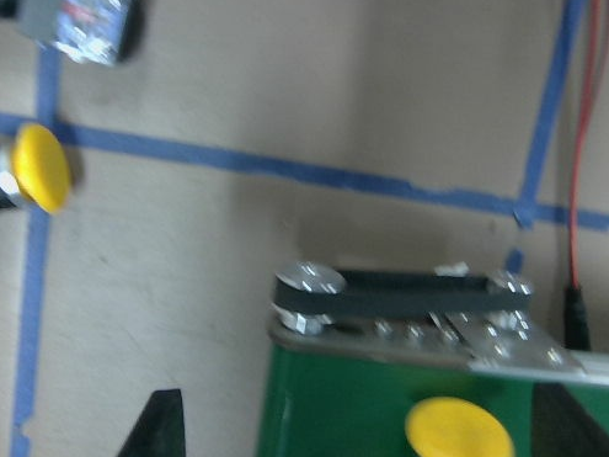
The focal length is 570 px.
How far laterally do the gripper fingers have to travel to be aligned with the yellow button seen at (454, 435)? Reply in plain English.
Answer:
With respect to the gripper tips, the lateral displacement of the yellow button seen at (454, 435) is 2 inches to the right.
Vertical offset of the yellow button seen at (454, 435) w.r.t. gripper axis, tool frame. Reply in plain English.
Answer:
The tool-frame vertical offset from the gripper line to the yellow button seen at (454, 435) comes out to 2 inches down.
